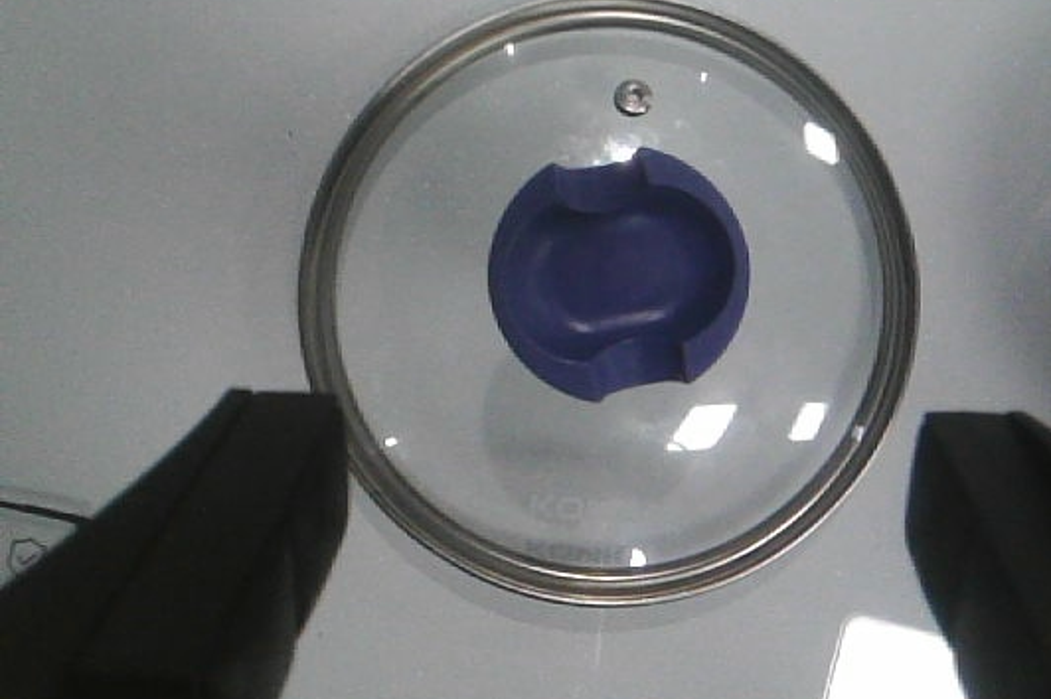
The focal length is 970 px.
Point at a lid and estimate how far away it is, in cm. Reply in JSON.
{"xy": [607, 285], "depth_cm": 23.3}
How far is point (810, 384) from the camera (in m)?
0.283
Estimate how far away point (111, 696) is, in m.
0.066
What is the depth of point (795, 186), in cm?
28.9
